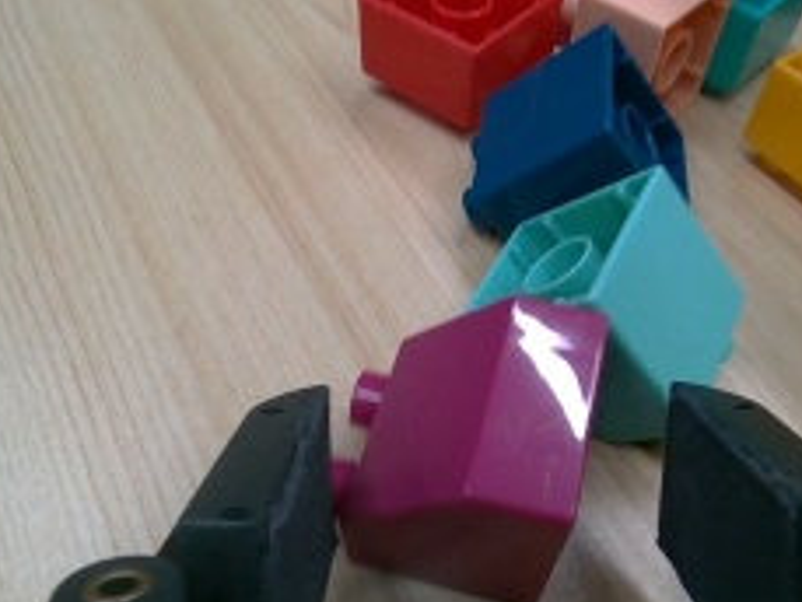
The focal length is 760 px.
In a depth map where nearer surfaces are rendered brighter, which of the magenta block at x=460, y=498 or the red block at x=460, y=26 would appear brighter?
the magenta block
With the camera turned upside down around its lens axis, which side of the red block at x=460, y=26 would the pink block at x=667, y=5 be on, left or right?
left
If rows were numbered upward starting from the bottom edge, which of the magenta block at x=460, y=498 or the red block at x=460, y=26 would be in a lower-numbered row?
the magenta block
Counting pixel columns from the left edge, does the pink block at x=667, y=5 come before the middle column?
no
